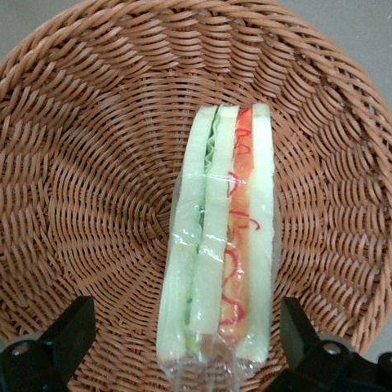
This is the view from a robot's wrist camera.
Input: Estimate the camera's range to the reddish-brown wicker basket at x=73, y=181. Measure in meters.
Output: ~0.246 meters
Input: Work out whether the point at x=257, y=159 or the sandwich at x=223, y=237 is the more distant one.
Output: the point at x=257, y=159
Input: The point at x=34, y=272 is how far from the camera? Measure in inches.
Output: ~9.8 inches
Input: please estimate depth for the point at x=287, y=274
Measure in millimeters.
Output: ~239 millimeters
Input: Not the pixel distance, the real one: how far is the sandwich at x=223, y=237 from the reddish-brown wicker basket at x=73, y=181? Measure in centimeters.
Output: ~14.8 centimeters
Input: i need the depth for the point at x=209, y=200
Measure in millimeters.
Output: ~158 millimeters
